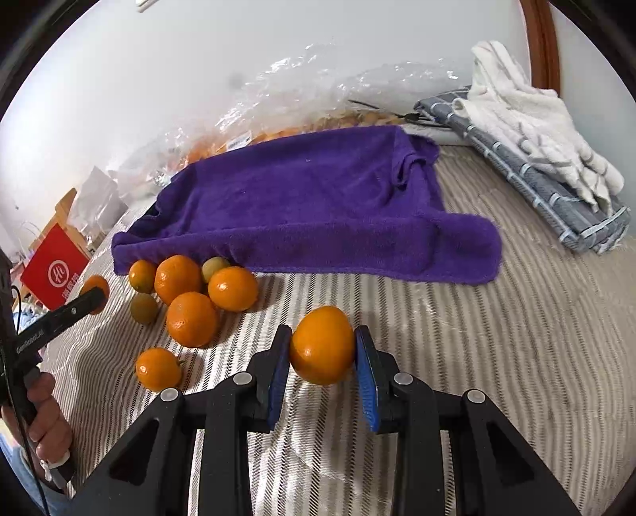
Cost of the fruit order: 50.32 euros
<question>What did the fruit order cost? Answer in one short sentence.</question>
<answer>The fruit order cost 50.32 euros.</answer>
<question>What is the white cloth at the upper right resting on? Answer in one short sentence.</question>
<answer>The white cloth is resting on a folded checked cloth.</answer>
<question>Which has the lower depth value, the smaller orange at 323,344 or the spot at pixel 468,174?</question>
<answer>the smaller orange at 323,344</answer>
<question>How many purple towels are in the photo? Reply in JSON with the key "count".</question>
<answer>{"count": 1}</answer>
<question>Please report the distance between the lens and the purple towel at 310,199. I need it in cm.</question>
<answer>approx. 23.4 cm</answer>
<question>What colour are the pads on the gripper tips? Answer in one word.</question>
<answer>Blue</answer>
